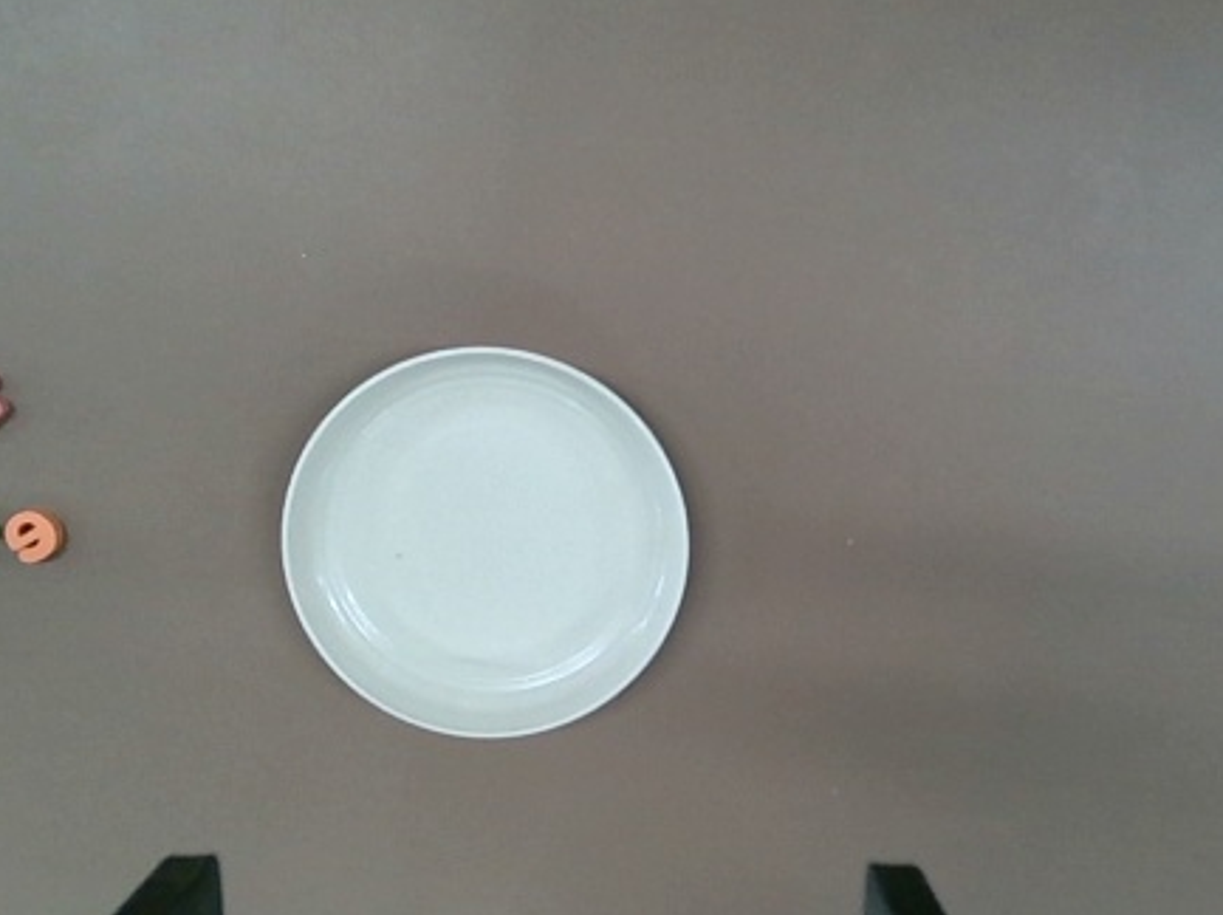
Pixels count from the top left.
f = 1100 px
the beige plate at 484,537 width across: 20.1 cm
